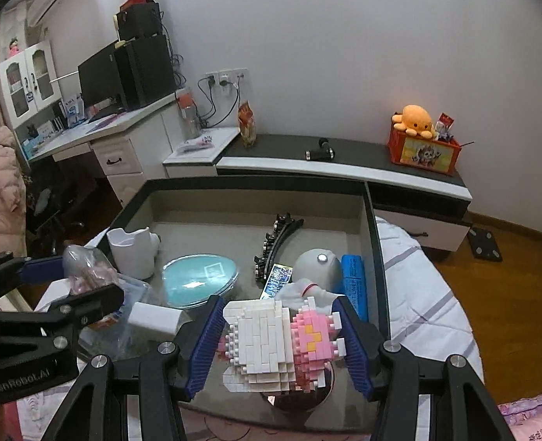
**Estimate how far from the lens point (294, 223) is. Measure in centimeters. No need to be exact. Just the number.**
27

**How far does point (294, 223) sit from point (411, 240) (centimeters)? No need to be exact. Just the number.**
15

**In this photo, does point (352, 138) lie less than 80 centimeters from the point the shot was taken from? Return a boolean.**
False

